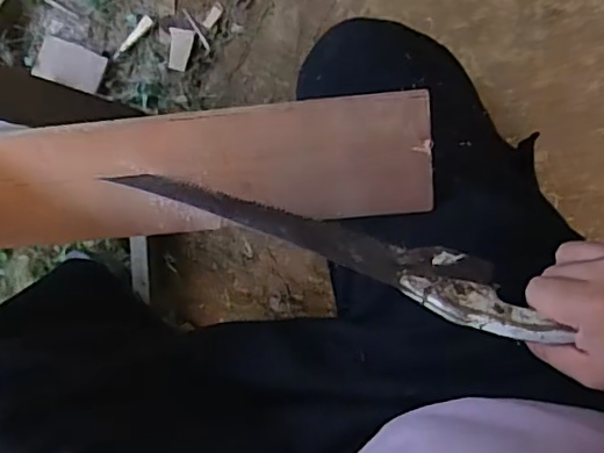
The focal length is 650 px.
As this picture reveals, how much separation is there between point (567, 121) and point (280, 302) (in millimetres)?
538

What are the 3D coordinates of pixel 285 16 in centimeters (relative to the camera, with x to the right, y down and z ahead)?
(-2.2, -33.2, 106.1)

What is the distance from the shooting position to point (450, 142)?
0.50m

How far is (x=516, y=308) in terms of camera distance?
1.371ft

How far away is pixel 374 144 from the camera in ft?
1.51

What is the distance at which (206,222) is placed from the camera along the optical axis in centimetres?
51.6

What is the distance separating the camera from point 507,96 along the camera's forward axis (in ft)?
3.24

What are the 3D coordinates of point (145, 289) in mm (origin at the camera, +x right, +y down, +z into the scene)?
(-248, 104, 1078)

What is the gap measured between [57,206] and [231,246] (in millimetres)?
606

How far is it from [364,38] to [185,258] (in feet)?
2.17

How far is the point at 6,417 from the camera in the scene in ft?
1.67

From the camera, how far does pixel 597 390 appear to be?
16.25 inches

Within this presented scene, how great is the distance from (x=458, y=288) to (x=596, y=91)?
2.206 ft

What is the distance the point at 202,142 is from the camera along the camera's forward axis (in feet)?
1.56

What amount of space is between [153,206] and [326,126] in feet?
0.49

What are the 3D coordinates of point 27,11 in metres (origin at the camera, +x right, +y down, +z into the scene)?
(-0.446, -0.352, 1.132)

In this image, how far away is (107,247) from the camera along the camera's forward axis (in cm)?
112.8
